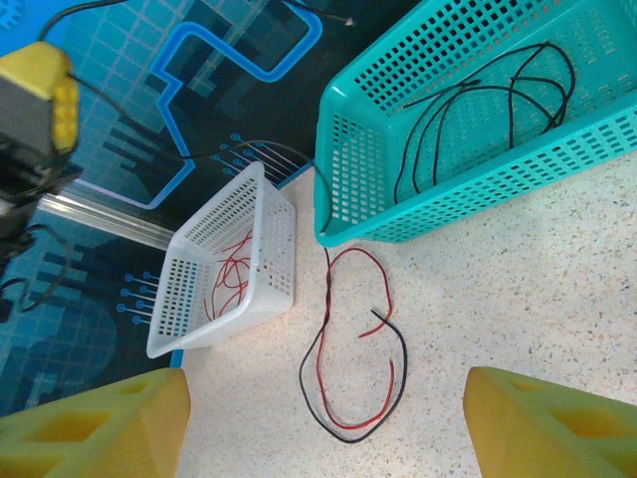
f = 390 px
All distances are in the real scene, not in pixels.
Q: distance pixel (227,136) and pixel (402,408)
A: 526 millimetres
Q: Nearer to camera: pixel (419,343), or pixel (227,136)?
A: pixel (419,343)
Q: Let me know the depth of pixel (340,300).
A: 526 millimetres
